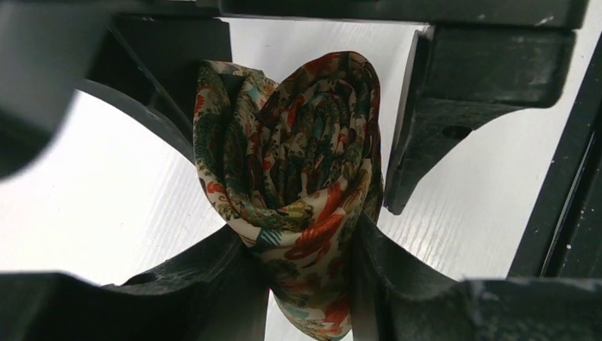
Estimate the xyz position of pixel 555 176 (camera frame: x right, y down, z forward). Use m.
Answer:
(0.170, 0.004, 0.239)

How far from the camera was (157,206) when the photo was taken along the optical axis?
0.254 meters

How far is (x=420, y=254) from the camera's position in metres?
0.239

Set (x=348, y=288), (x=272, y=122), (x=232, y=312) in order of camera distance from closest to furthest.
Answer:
1. (x=232, y=312)
2. (x=348, y=288)
3. (x=272, y=122)

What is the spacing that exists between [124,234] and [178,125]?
144 mm

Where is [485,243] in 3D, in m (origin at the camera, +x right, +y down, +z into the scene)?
(0.120, 0.047, 0.236)

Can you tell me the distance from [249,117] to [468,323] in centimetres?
11.8

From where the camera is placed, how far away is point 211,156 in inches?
4.55

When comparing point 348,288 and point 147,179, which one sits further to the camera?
point 147,179

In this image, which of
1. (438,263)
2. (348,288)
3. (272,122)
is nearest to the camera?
(348,288)

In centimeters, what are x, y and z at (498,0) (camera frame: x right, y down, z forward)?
(3.5, -3.0, 6.3)

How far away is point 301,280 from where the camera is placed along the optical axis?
0.105m

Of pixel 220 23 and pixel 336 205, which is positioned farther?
pixel 220 23

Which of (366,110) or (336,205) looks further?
(366,110)

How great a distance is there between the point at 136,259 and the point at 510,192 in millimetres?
250

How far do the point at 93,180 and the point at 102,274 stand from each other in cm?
6.2

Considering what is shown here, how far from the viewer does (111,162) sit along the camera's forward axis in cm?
26.0

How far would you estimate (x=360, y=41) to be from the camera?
25.6 centimetres

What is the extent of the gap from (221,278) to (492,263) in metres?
0.213

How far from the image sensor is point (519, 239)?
0.772 feet

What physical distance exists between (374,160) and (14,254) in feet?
0.865

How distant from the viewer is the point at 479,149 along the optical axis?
0.796 ft

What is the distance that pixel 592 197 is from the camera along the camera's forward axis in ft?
0.771
